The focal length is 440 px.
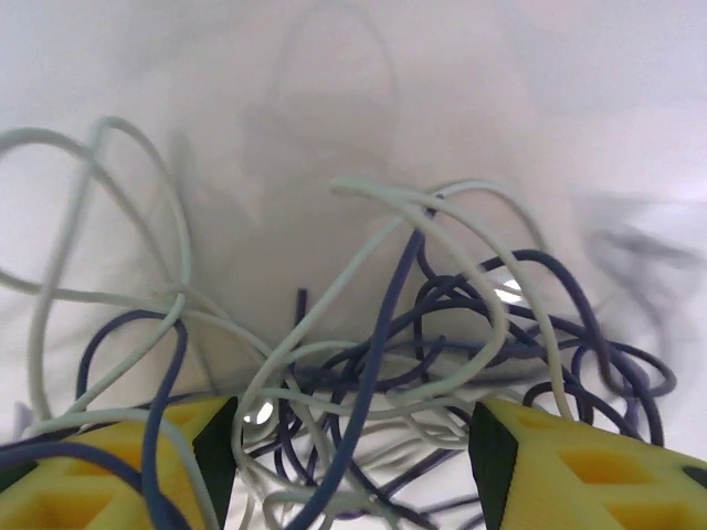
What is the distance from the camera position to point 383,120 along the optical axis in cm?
8.7

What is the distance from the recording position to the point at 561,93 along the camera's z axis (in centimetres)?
8.9

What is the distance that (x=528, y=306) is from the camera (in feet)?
0.33

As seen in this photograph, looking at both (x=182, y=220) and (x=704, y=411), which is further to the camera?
(x=704, y=411)

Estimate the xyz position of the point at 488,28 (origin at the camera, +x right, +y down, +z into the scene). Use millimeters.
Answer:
(27, -47, 85)

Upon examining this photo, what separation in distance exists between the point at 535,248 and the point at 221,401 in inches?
2.94

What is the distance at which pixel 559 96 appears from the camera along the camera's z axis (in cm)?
8.9

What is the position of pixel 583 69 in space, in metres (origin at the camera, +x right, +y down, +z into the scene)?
(0.048, -0.040, 0.088)

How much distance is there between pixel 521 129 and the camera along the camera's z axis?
90 millimetres

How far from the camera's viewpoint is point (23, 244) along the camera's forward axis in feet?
0.29

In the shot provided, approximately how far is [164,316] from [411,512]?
7.9 centimetres

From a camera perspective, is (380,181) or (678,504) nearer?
(678,504)

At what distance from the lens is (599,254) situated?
3.87 inches

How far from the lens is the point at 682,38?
0.288ft

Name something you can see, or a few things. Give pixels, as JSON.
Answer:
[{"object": "knotted strands", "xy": [376, 353]}]

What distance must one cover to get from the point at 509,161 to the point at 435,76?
2.4 cm

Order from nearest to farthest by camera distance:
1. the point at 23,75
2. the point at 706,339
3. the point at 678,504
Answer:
the point at 678,504 < the point at 23,75 < the point at 706,339

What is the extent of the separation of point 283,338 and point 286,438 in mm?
26
